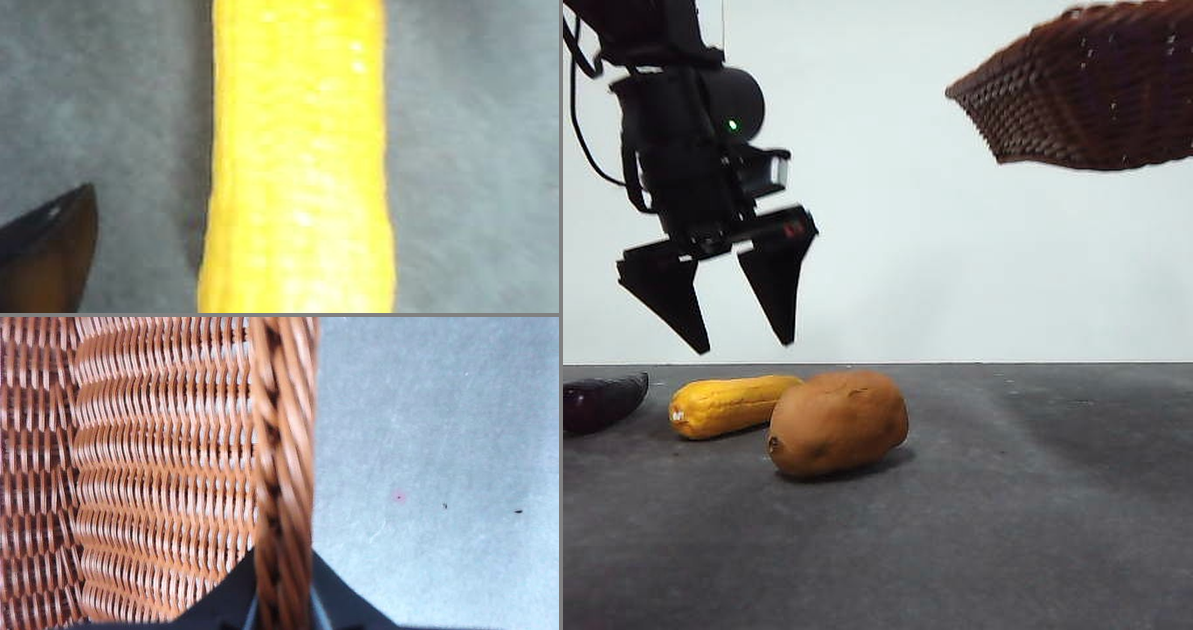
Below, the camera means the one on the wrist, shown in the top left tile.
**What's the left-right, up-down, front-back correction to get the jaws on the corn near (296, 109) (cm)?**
left: 1.4, up: 0.0, forward: 3.9

